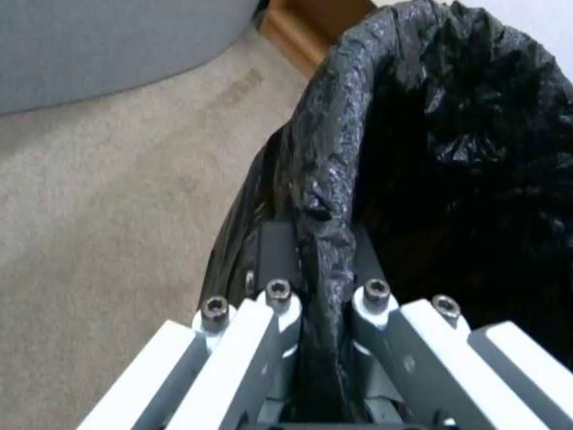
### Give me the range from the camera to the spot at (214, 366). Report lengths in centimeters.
Approximately 6.8cm.

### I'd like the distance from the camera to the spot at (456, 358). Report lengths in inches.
Approximately 2.6in.

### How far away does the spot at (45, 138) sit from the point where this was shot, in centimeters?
Approximately 48.9cm.

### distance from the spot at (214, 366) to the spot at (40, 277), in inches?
Approximately 17.4in.

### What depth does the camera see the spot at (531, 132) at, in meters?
Approximately 0.188m.

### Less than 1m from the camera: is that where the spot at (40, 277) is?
Yes.

